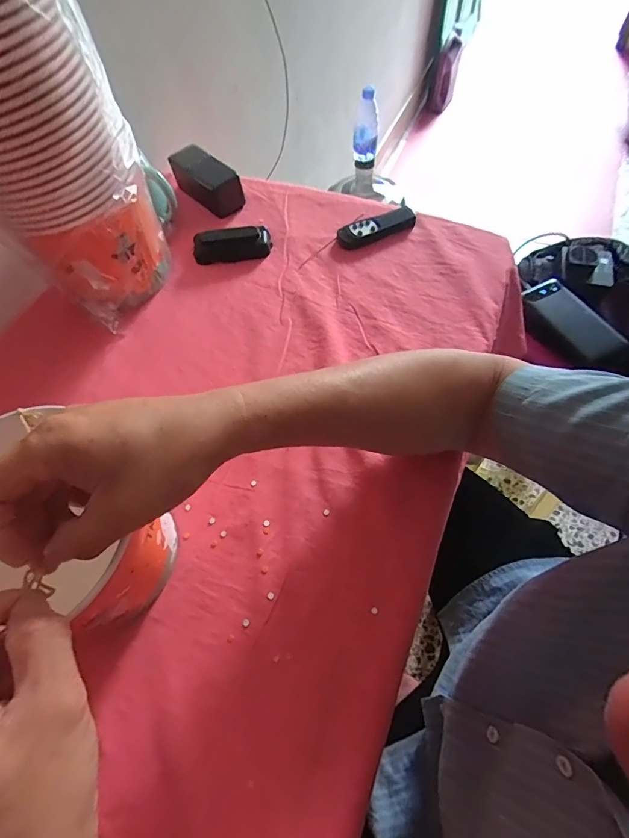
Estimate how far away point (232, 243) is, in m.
0.55
